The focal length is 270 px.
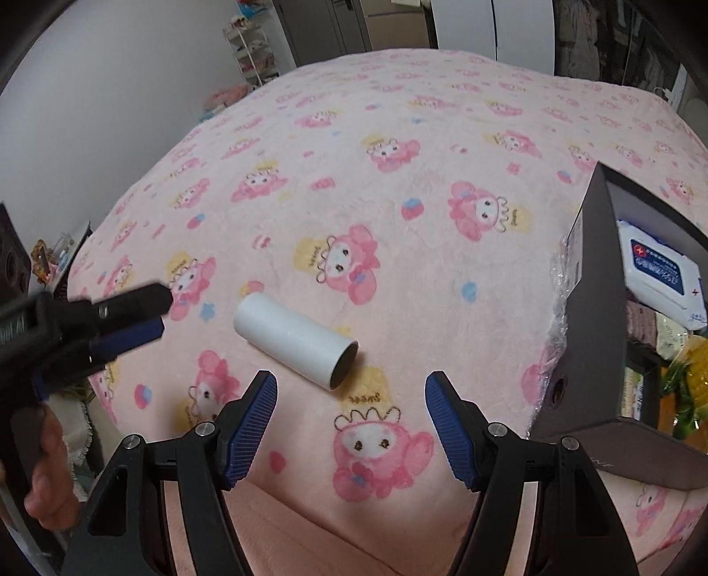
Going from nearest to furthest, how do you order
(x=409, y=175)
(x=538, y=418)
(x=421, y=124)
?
(x=538, y=418), (x=409, y=175), (x=421, y=124)

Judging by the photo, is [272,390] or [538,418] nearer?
[272,390]

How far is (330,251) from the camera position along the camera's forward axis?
27.8 cm

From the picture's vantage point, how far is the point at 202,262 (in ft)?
1.00

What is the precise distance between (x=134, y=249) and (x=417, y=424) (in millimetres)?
511

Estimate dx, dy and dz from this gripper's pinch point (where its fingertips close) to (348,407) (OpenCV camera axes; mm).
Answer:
(-3, 44, 72)

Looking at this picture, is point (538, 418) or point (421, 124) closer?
point (538, 418)

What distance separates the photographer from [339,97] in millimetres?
510

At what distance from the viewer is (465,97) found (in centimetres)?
43.4

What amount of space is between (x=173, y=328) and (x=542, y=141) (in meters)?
0.61

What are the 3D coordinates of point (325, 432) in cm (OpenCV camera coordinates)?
(-2.0, 10.1, 19.6)

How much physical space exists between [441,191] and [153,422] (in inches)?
16.46

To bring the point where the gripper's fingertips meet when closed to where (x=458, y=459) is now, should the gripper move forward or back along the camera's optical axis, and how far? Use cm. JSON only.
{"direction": "back", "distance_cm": 5.6}

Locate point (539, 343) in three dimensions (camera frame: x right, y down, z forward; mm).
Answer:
(156, 34, 184)

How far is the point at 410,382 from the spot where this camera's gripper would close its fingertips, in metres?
0.09

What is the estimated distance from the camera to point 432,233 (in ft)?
0.85

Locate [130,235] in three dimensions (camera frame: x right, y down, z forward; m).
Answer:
(-0.449, -0.138, 0.411)

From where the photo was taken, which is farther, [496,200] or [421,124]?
[421,124]

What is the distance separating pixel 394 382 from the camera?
7.95 inches

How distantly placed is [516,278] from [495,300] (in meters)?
0.03

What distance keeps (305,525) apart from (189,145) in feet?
3.00

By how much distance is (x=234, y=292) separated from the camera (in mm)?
272

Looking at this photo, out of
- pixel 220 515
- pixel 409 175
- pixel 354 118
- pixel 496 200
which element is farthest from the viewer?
pixel 354 118

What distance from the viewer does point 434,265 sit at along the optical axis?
241 millimetres

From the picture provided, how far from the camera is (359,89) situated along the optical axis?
52.8cm

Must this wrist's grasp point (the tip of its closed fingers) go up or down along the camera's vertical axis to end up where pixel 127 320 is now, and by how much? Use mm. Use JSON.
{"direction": "up", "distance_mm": 28}

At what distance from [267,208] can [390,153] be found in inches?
7.51
